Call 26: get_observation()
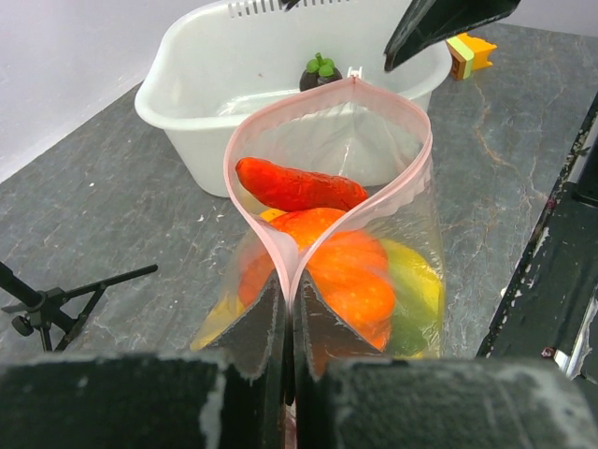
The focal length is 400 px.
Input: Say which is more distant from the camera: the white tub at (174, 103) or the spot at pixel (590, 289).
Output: white tub at (174, 103)
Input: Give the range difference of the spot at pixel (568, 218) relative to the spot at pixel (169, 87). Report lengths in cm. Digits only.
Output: -7.2
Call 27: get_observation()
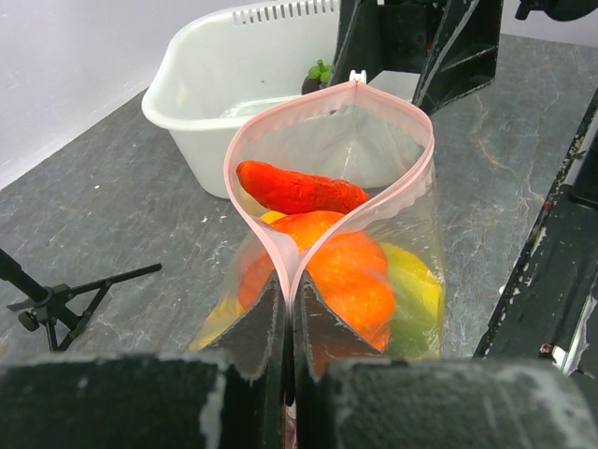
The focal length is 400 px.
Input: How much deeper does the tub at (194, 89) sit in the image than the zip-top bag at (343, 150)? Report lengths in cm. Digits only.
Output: 36.0
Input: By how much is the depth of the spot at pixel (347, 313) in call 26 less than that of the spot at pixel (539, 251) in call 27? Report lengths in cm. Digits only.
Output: 26.7
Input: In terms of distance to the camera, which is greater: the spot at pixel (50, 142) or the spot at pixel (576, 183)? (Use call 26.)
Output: spot at pixel (50, 142)
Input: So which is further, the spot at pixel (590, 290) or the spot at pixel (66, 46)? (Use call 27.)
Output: spot at pixel (66, 46)
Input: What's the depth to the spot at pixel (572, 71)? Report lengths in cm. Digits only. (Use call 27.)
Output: 62.3
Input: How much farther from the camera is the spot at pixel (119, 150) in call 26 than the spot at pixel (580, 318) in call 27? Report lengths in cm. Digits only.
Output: 26.0
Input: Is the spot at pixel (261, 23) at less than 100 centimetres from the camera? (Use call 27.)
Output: yes
